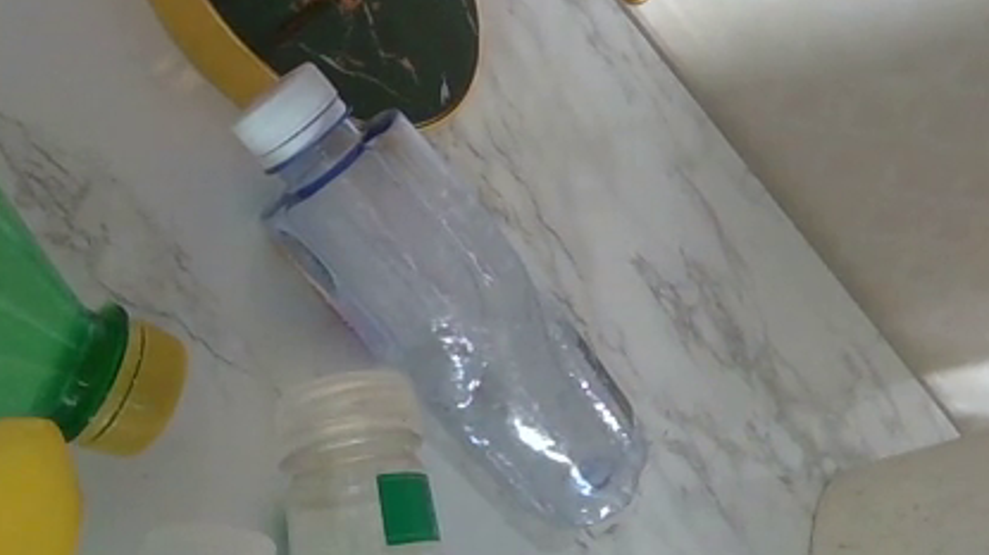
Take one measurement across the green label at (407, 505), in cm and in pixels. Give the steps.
Actual size ≈ 1.8 cm
Edge pixels: (402, 471), (413, 542)
Size in pixels = √((413 - 402)² + (542 - 471)²) = 72 px
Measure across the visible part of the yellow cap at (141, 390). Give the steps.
Actual size ≈ 2.8 cm
Edge pixels: (111, 454), (169, 333)
Size in pixels = √((169 - 111)² + (454 - 333)²) = 134 px
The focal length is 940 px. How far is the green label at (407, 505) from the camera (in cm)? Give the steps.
Distance from the camera = focal length × actual size / size in pixels = 940 × 1.8 / 72 = 23.5 cm
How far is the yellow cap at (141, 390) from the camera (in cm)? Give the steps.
Distance from the camera = focal length × actual size / size in pixels = 940 × 2.8 / 134 = 19.6 cm
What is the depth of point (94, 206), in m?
0.257
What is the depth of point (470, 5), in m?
0.402
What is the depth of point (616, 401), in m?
0.326
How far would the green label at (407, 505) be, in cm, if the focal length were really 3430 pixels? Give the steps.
Distance from the camera = focal length × actual size / size in pixels = 3430 × 1.8 / 72 = 85.8 cm
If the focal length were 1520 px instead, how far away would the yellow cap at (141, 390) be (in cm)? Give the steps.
Distance from the camera = focal length × actual size / size in pixels = 1520 × 2.8 / 134 = 31.8 cm
